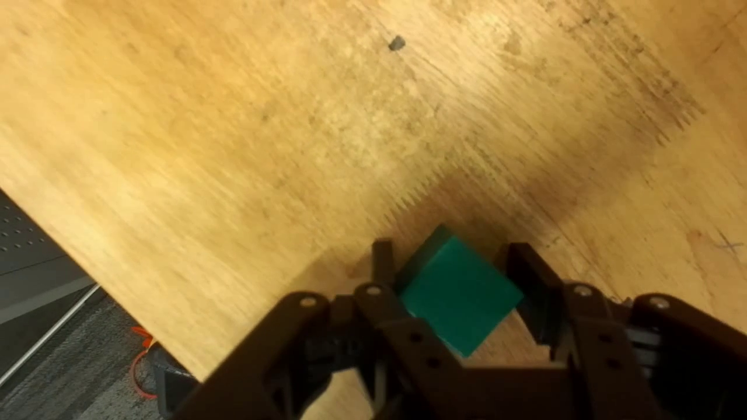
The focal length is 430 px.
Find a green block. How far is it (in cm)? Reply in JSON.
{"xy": [460, 293], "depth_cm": 15.5}
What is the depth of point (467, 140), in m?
0.165
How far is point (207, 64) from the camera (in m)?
0.161
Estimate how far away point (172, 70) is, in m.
0.161
